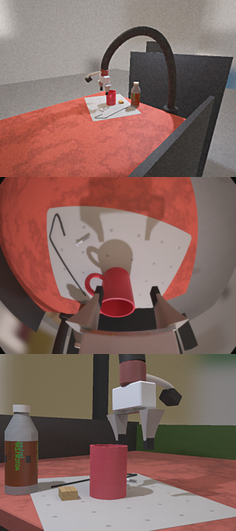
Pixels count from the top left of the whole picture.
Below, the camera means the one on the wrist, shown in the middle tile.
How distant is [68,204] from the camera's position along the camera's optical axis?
0.132m

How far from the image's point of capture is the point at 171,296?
0.278 m

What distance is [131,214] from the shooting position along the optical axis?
149 millimetres

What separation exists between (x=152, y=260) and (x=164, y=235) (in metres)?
0.065

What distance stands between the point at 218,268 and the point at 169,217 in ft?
8.601

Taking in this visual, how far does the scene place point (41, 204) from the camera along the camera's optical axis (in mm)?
119

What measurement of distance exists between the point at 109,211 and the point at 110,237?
0.053 metres

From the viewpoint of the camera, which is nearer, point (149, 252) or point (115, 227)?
point (115, 227)

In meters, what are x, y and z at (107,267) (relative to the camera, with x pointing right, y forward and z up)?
(-0.026, 0.209, -0.005)

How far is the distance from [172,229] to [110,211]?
0.139 meters

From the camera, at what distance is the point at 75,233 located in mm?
165

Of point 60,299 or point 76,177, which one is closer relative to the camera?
point 76,177

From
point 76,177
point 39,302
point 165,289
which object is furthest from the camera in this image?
point 39,302

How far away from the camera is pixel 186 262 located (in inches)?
8.10

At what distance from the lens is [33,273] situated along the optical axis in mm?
221

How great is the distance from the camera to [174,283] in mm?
245

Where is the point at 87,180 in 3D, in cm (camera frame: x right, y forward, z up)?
(-5.8, 10.9, 16.4)
